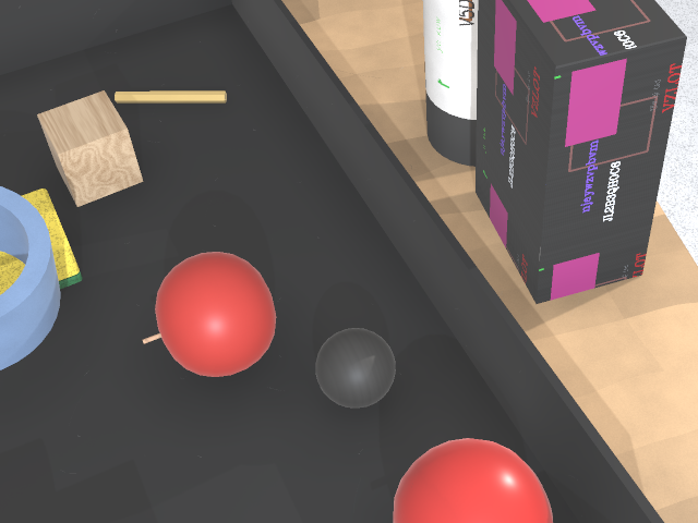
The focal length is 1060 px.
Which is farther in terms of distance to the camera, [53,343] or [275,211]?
[275,211]

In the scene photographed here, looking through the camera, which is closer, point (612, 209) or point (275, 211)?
point (612, 209)

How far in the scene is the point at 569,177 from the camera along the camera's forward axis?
0.549 m

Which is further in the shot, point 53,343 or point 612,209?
point 53,343

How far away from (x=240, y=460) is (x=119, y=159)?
0.236 metres

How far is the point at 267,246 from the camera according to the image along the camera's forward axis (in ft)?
2.178

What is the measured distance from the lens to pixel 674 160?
1.844m

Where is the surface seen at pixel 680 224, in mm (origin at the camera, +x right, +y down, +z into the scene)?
(545, -60, 1740)

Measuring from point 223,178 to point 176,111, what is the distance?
8.3cm

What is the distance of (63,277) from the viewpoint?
64.7 centimetres

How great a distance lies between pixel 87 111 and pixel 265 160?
0.120m

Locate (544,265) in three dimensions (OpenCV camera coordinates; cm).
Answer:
(11.0, 0.2, 59.5)

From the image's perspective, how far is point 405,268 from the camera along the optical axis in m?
0.643

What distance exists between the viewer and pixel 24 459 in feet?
1.872

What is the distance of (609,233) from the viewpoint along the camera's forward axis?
591 mm

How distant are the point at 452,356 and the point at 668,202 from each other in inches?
50.60

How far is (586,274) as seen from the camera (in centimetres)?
61.1
